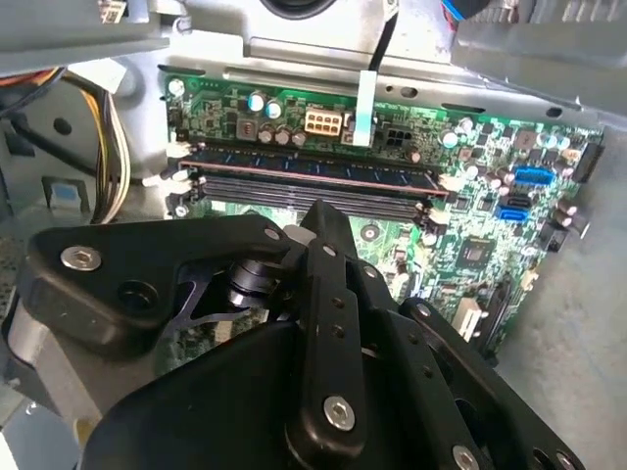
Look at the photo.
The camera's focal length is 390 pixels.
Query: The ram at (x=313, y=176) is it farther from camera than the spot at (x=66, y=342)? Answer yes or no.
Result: yes
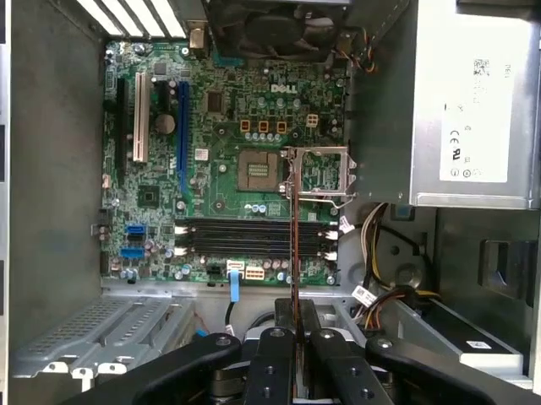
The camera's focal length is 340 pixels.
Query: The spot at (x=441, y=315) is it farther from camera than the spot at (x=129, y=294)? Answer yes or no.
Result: no
